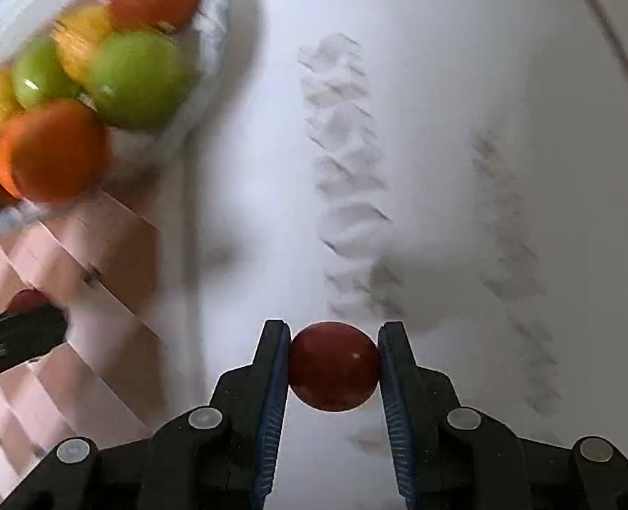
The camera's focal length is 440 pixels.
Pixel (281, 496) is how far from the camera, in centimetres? around 17.8 cm
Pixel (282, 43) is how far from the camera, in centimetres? around 22.4 cm
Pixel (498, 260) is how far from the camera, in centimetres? around 15.9 cm
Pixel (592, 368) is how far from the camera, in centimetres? around 13.7 cm
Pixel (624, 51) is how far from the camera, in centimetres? around 14.6 cm
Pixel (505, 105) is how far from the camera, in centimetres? around 16.8 cm
